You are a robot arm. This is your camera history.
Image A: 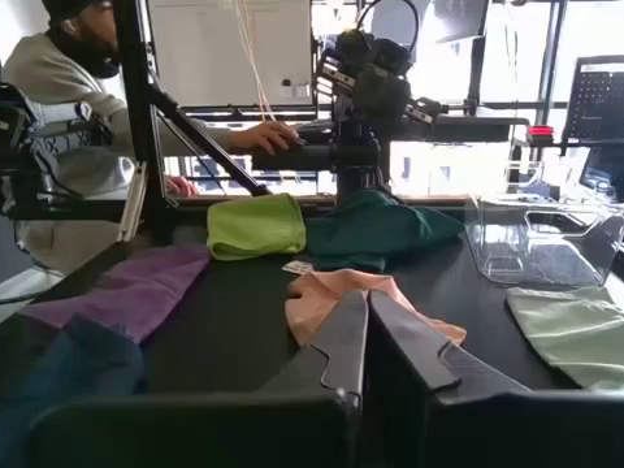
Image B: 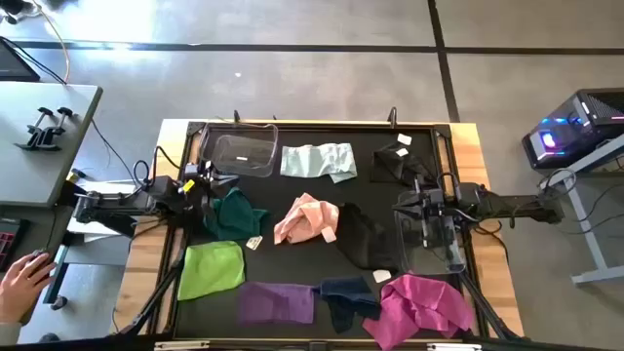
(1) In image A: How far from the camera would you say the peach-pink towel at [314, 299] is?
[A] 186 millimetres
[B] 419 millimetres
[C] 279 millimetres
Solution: B
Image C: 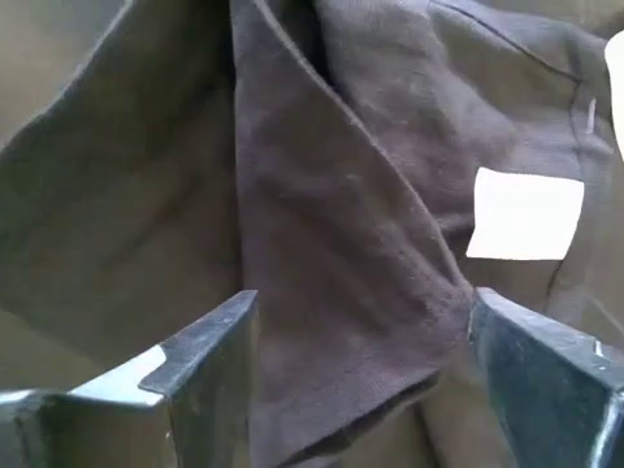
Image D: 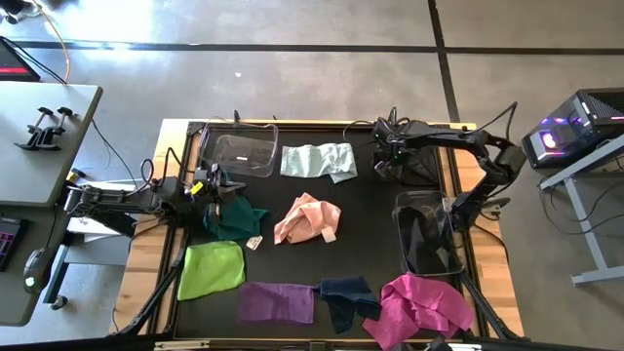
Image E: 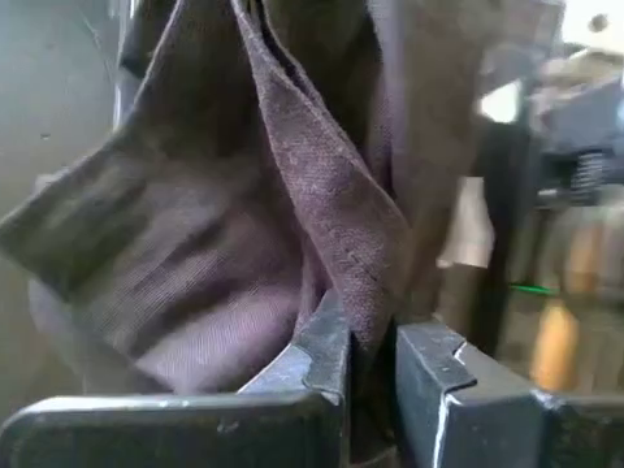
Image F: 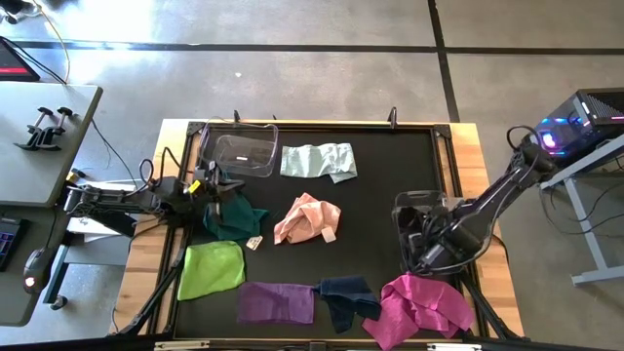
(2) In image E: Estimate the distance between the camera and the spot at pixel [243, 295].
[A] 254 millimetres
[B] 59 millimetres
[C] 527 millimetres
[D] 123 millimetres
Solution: D
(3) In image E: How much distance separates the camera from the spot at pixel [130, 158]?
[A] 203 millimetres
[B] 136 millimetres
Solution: B
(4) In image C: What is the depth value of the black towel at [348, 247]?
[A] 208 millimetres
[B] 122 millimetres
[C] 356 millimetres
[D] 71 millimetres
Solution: B
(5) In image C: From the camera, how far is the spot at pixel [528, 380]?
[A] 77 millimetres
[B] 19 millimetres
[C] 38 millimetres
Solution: A
